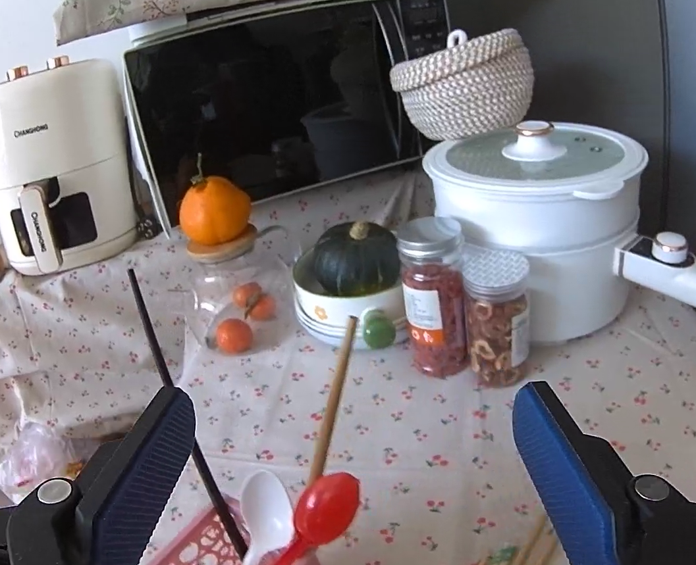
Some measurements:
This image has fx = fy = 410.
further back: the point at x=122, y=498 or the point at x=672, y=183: point at x=672, y=183
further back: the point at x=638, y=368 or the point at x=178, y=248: point at x=178, y=248
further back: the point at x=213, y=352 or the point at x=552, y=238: point at x=213, y=352
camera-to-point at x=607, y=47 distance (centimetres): 57.3
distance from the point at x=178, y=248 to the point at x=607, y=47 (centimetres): 70.1
